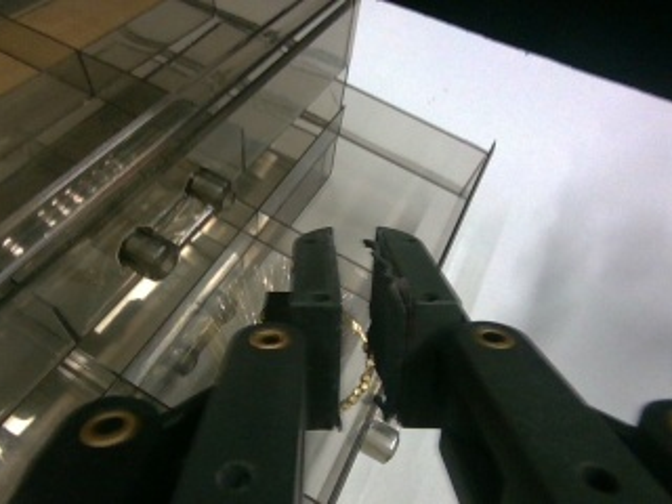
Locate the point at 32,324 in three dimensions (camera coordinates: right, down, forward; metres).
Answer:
(-0.064, 0.015, 0.092)

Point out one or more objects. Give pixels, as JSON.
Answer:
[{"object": "gold chain", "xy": [353, 368]}]

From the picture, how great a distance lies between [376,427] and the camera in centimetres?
12.6

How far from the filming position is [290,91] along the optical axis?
153 millimetres

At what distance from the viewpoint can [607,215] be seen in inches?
10.45

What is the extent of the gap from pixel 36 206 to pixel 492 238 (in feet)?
0.69

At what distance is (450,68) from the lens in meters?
0.33

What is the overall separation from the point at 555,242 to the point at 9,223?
9.55 inches

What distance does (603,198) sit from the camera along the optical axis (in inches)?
10.76

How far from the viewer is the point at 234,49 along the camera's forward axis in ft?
0.44

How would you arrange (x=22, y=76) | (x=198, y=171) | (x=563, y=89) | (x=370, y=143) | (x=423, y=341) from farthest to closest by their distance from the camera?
(x=563, y=89), (x=370, y=143), (x=22, y=76), (x=198, y=171), (x=423, y=341)

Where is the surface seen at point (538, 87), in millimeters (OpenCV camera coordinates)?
(144, -118, 332)

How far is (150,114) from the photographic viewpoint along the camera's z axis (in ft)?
0.37

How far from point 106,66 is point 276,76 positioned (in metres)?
0.06

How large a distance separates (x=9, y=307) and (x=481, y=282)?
0.643 feet

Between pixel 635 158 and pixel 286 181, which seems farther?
pixel 635 158

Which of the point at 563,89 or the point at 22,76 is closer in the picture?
the point at 22,76

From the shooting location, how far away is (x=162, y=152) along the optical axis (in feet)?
0.35
